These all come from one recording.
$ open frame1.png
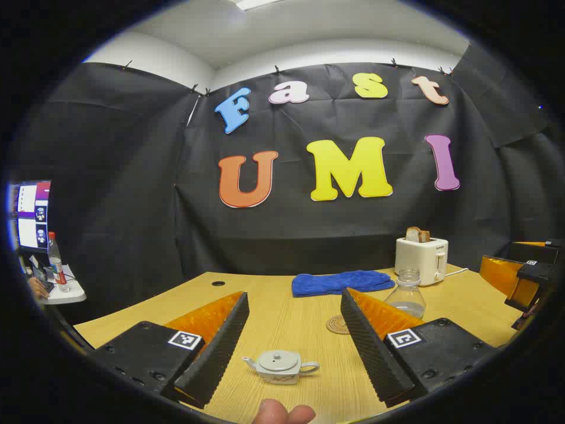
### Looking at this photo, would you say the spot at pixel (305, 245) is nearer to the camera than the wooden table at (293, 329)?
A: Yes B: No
B

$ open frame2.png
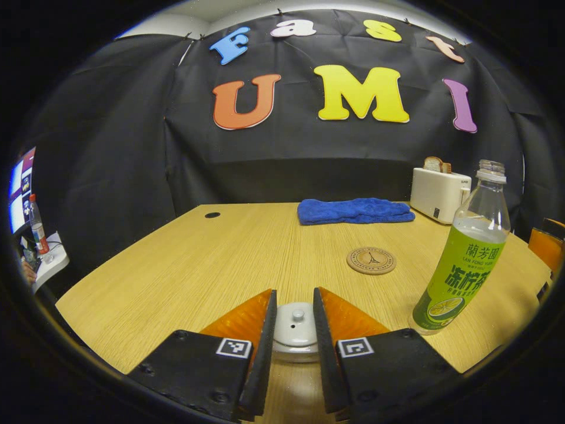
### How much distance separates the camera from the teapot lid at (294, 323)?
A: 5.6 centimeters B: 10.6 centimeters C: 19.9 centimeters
B

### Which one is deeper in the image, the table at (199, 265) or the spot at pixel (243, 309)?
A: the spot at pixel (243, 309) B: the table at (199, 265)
B

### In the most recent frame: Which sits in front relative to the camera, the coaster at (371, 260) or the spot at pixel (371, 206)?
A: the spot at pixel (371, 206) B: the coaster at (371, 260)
B

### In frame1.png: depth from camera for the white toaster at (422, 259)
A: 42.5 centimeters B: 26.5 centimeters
A

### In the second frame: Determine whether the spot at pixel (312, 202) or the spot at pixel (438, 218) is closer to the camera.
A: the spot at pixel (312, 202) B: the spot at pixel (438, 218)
B

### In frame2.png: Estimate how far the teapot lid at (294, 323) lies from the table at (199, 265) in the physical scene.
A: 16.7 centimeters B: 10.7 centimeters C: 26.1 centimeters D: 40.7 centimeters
C

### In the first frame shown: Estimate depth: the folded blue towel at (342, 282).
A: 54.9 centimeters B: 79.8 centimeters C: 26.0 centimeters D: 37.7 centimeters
A

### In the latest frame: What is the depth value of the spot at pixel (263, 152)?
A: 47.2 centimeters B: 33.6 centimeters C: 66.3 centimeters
C

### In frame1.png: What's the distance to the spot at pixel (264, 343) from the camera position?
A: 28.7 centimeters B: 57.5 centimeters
A

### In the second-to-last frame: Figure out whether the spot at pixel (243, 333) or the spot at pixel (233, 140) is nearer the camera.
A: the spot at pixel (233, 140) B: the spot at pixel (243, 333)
B

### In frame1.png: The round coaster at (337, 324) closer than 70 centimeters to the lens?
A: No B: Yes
B

